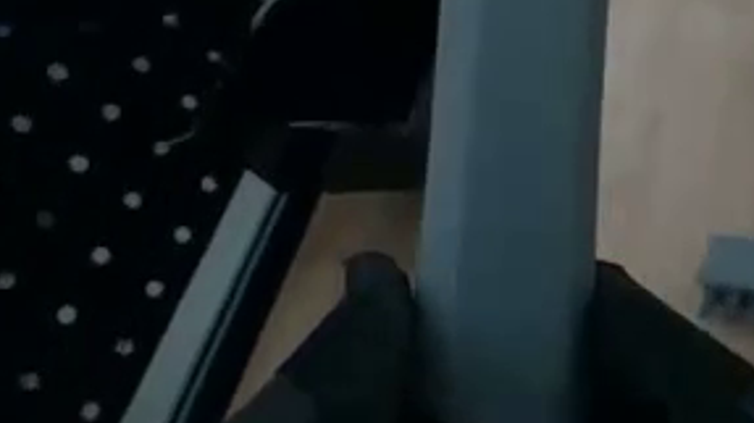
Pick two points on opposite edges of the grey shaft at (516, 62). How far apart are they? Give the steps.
True size ≈ 1.8 cm
Opposite edges: (439, 58), (602, 68)
Apparent size = √((602 − 439)² + (68 − 58)²) = 163 px
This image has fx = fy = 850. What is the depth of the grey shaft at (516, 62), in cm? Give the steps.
Distance = focal length × true size / apparent size = 850 × 1.8 / 163 = 9.4 cm
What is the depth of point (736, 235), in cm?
28.6
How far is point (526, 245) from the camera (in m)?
0.090
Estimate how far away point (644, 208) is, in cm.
32.0
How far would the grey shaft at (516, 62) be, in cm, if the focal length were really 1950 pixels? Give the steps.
Distance = focal length × true size / apparent size = 1950 × 1.8 / 163 = 21.5 cm
